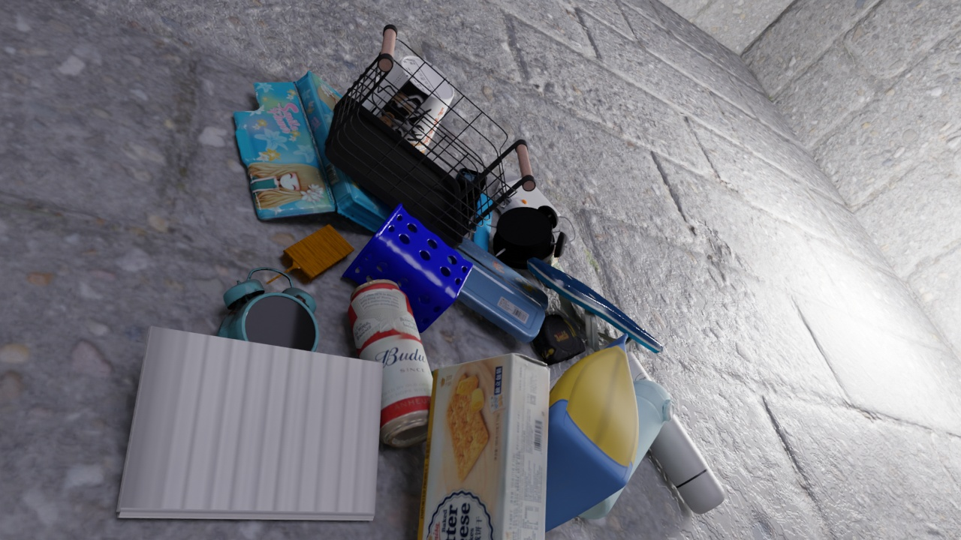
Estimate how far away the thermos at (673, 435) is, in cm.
92.1
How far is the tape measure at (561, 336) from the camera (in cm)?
92.0
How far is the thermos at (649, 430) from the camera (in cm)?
82.1
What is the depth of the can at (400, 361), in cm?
70.5
